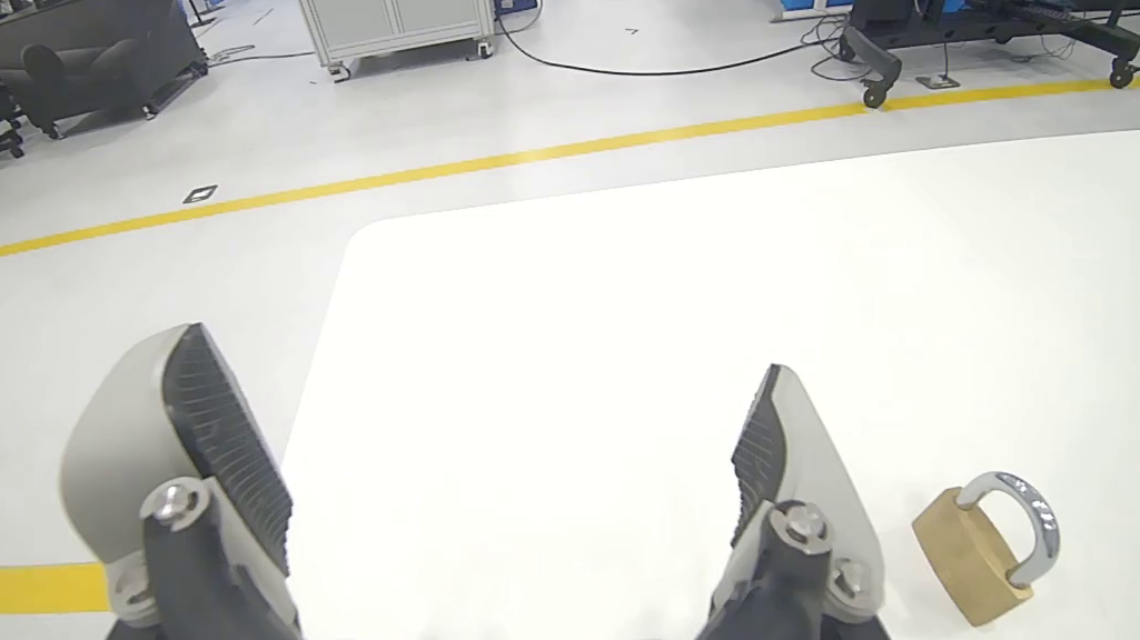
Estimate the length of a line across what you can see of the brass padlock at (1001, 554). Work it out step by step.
Actual size ≈ 4.7 cm
Opposite edges: (959, 486), (1029, 599)
Size in the image = √((1029 − 959)² + (599 − 486)²) = 133 px
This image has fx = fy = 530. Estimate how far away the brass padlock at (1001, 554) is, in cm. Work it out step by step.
Depth = focal length × actual size / size in the image = 530 × 4.7 / 133 = 18.7 cm
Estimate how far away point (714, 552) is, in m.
0.239
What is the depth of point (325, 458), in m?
0.307
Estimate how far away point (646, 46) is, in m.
2.534
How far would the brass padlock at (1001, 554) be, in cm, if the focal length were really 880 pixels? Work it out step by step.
Depth = focal length × actual size / size in the image = 880 × 4.7 / 133 = 31.1 cm
